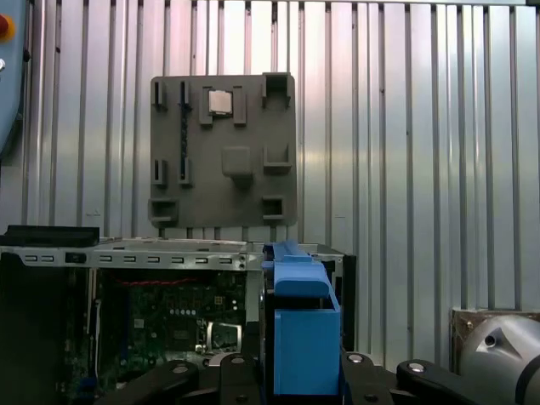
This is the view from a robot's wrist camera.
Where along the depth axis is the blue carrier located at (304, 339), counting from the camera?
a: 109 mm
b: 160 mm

a

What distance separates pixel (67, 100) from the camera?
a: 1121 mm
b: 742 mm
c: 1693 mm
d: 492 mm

d

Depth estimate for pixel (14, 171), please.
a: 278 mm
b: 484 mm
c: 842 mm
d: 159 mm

b

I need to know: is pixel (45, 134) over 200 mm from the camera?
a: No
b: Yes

b

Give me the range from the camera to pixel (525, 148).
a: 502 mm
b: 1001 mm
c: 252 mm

a

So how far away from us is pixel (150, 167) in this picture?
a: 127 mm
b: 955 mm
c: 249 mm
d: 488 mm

d

